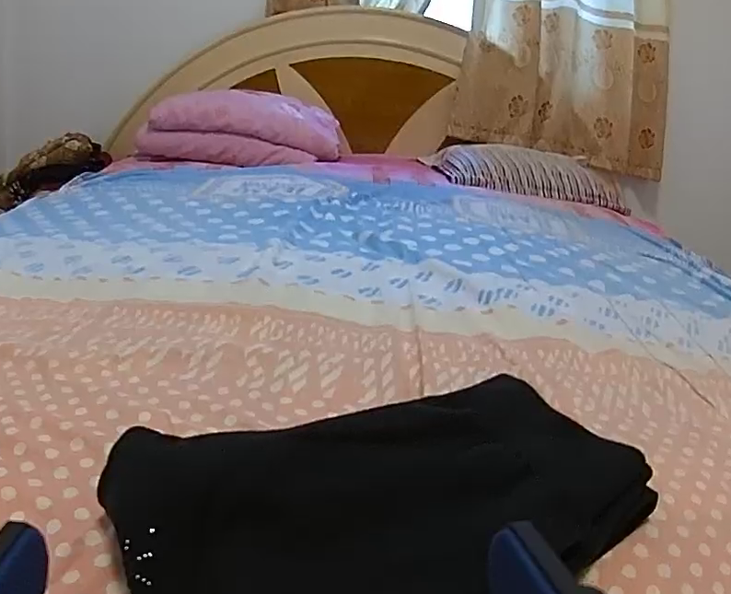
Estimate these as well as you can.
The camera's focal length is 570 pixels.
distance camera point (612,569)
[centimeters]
roughly 26.9 centimeters

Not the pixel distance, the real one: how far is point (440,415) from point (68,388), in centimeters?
roughly 27.5 centimeters

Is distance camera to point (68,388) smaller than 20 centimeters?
no

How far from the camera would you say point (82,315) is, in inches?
roughly 20.2 inches

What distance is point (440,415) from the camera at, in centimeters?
roughly 32.9 centimeters

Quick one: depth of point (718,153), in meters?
roughly 1.967 meters

